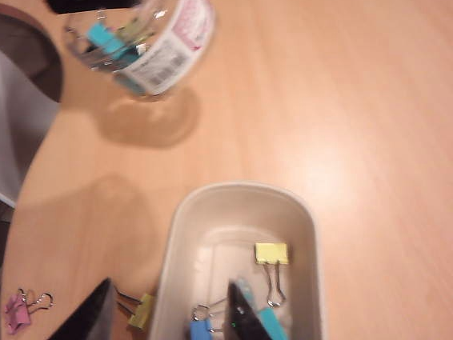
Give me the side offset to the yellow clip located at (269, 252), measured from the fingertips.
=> right: 6.2 centimetres
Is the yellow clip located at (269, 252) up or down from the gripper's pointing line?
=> down
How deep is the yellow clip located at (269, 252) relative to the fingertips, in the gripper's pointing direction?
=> 15.2 centimetres
